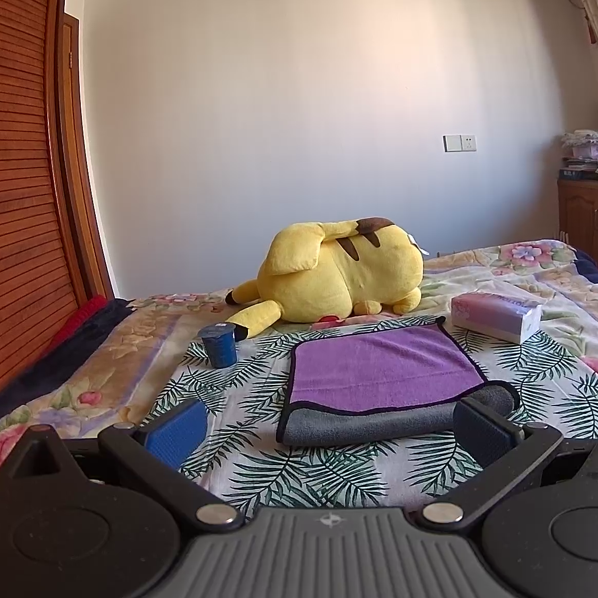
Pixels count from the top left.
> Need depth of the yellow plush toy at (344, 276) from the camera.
Somewhere near 866 mm.
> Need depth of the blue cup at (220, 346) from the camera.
Somewhere near 651 mm.
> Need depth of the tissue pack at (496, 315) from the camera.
Somewhere near 633 mm.
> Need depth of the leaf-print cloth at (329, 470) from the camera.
Somewhere near 395 mm.
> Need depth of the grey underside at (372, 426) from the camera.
Somewhere near 439 mm.
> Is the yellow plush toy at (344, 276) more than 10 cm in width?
Yes.
